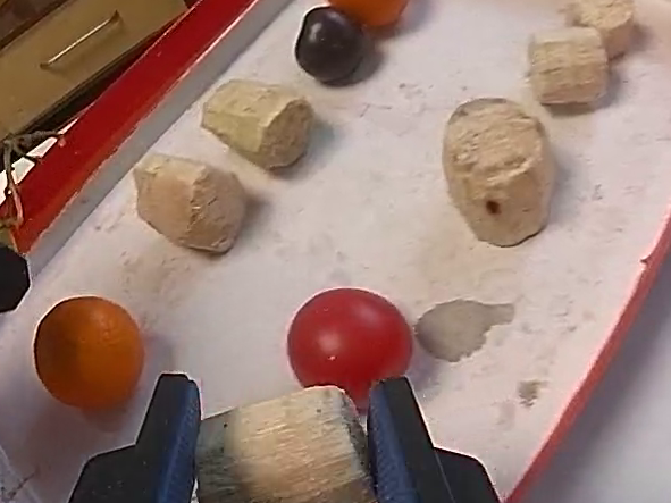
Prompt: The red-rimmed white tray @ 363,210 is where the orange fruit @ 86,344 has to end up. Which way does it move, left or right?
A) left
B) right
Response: B)

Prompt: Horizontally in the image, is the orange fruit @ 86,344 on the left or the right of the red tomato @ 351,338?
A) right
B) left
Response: B)

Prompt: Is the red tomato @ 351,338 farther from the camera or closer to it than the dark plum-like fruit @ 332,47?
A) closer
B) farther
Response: A)

